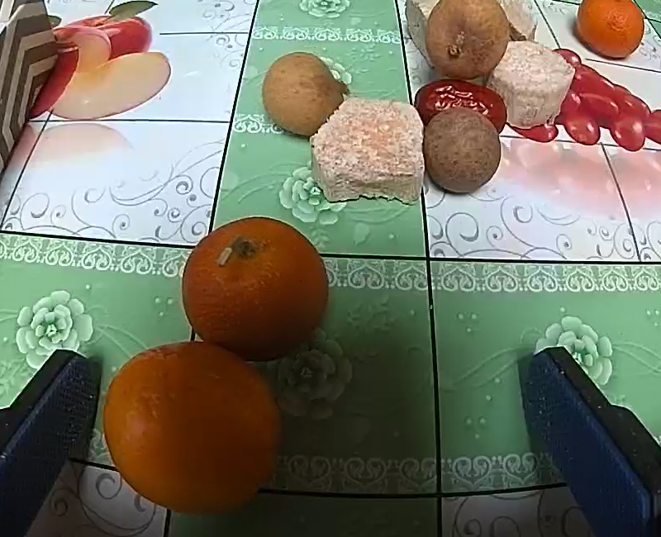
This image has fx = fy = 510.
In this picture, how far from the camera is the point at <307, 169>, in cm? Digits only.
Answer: 14.6
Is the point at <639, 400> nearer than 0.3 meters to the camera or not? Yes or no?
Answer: Yes.
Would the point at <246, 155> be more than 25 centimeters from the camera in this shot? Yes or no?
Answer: No.
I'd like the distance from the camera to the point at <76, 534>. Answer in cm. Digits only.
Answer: 9.3
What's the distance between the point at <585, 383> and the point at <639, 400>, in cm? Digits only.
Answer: 3.6
